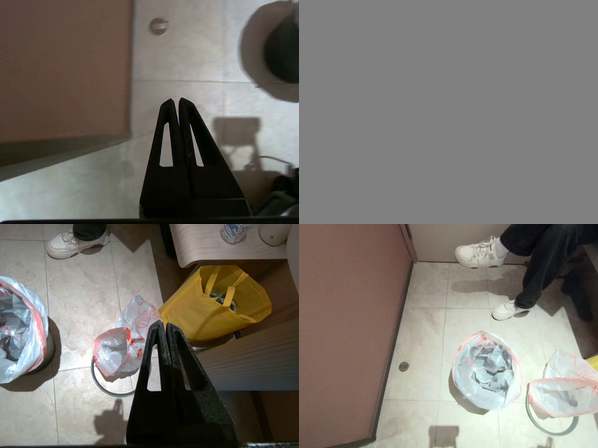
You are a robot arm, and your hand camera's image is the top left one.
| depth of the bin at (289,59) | 21 in |
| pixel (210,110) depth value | 26 in |
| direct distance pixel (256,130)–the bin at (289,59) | 9 in |
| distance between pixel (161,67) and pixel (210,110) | 8 in |
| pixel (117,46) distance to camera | 20 in |
